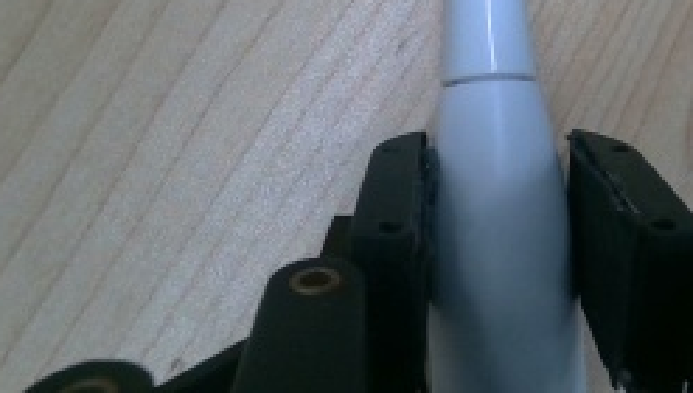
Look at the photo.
line length the point at <368, 206> to the thick white handle at <492, 23> (millimetres): 34
